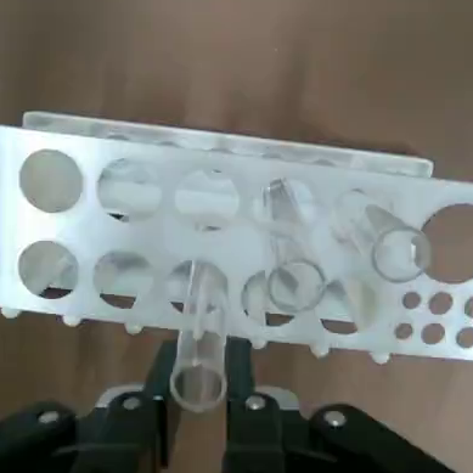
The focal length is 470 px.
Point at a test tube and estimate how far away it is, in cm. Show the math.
Location: (397, 246)
Edges: (337, 210), (424, 270)
Span in the image = sqrt((424 - 337)**2 + (270 - 210)**2) = 106 px
Physical span ~ 3.6 cm
Depth = focal length * physical span / span in the image = 470 * 3.6 / 106 = 16.0 cm
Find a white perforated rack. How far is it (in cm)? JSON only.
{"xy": [164, 240], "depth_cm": 16.9}
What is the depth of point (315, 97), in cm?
25.1
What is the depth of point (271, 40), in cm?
24.4
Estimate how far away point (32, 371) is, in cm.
29.4
